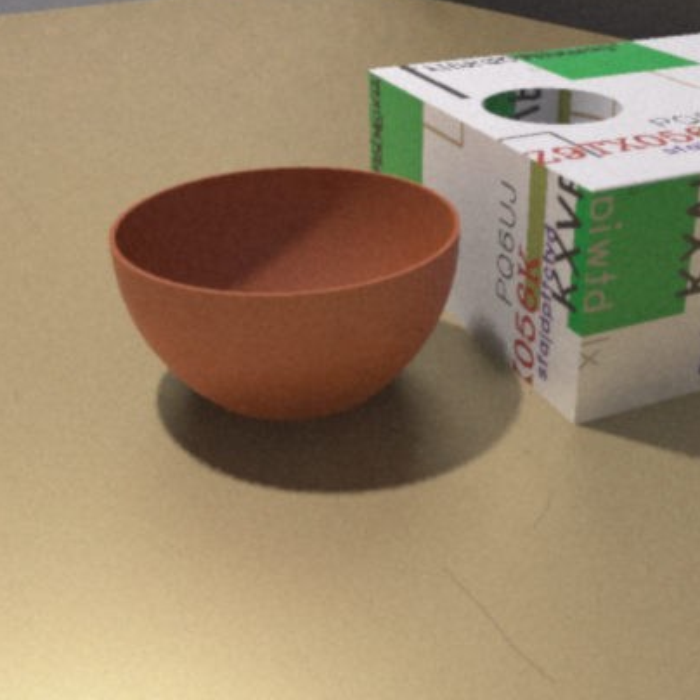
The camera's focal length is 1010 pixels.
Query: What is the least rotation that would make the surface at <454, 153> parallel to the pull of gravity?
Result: 0°
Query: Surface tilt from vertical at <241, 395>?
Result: 33°
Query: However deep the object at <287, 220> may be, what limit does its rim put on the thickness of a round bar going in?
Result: 3.7 inches
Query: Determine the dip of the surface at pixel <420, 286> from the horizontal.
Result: 87°
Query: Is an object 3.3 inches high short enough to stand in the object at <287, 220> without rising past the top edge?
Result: No
